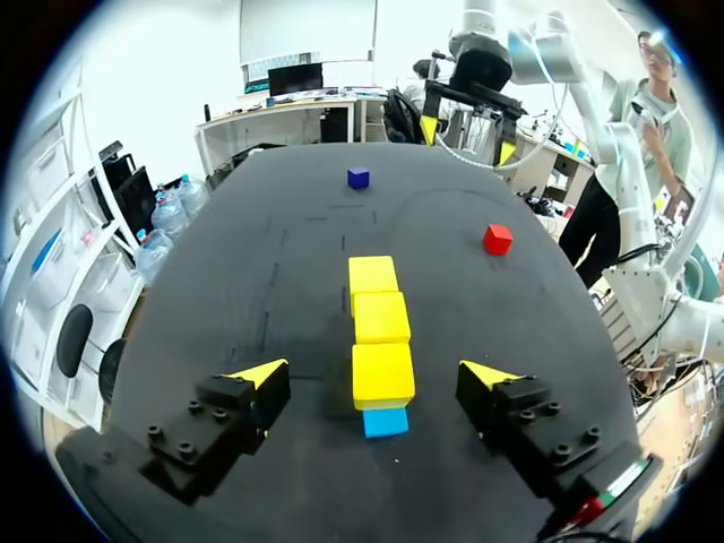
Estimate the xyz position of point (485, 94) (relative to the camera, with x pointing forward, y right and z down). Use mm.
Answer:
(218, 148, -240)

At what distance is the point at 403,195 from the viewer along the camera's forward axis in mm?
408

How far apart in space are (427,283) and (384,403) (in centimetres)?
18.0

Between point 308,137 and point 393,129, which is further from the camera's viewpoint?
point 308,137

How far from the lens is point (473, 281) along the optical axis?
27.7 centimetres

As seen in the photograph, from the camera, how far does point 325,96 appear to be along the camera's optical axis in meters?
1.925

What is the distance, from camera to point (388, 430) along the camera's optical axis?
140 millimetres

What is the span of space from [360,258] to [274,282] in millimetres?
147

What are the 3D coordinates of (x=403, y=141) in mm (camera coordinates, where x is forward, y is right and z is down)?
(1071, 154, -687)

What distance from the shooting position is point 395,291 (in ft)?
0.487

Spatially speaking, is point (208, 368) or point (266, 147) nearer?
point (208, 368)

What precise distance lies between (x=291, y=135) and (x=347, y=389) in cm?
325.0

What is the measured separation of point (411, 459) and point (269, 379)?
140 millimetres

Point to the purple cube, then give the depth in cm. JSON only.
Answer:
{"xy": [358, 177], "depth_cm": 40.0}

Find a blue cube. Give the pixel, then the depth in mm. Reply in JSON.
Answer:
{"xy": [386, 422], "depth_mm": 144}

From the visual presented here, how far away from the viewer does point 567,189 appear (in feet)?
5.244

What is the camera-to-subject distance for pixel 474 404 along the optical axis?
0.080m

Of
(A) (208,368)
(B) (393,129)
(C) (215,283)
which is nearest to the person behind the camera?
(A) (208,368)

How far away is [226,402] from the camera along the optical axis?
2.37 inches
